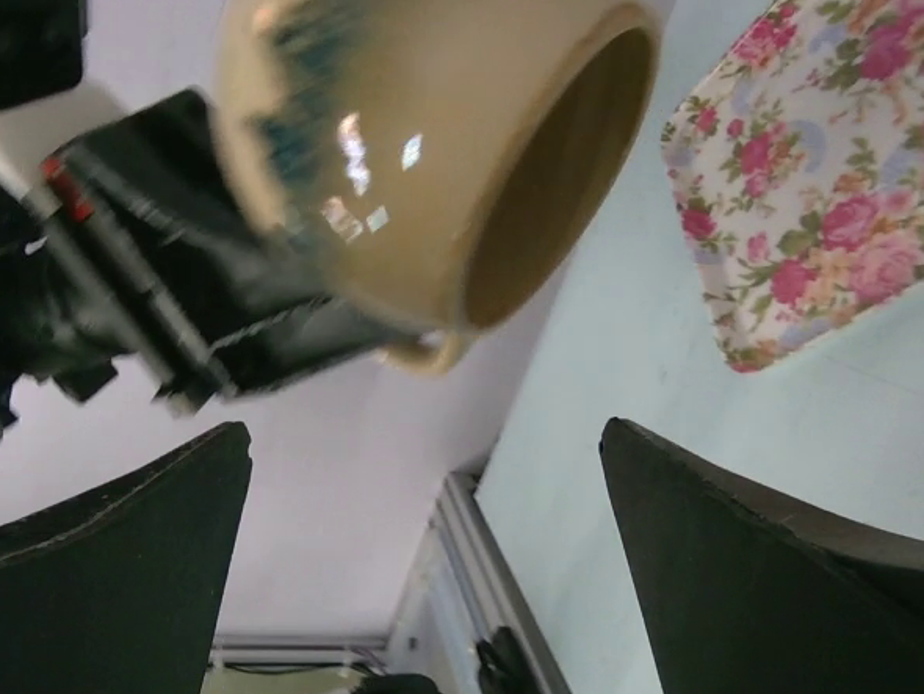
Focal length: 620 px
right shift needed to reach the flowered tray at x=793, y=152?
yes

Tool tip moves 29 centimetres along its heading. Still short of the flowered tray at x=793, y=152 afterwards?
no

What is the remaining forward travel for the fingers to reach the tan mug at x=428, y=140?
0.032 metres

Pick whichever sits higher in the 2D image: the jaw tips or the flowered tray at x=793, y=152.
the flowered tray at x=793, y=152

